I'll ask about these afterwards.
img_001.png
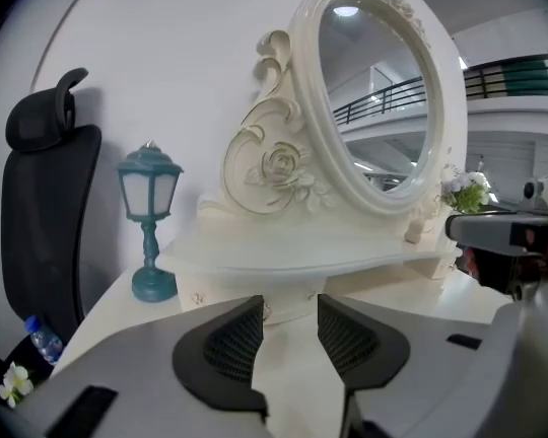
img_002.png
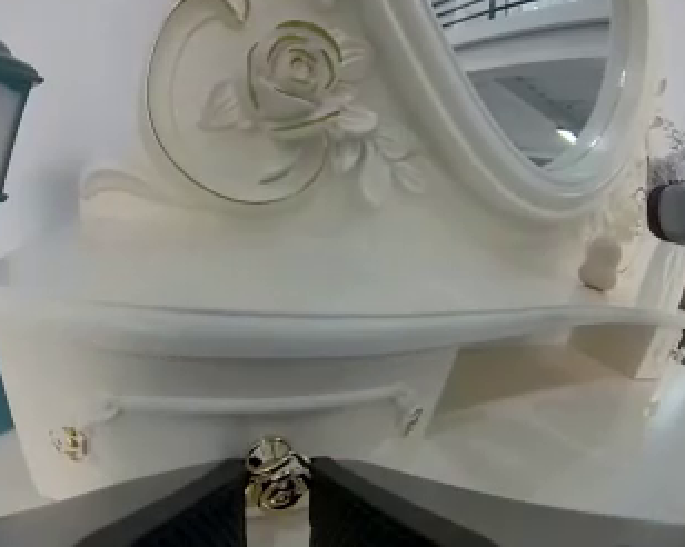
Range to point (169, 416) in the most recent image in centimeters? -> Approx. 9.3 cm.
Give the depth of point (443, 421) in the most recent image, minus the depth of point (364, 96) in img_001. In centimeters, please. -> -299.9 cm.
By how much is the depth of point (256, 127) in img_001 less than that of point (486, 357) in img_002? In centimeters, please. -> 11.8 cm.
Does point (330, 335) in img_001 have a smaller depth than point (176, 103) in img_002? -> Yes.
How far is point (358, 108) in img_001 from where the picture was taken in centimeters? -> Approx. 341.7 cm.
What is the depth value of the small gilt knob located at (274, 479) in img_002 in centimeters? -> Approx. 9.7 cm.
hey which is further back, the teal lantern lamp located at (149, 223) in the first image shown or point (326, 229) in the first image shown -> Point (326, 229) in the first image shown.
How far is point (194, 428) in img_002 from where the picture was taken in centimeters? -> Approx. 9.7 cm.
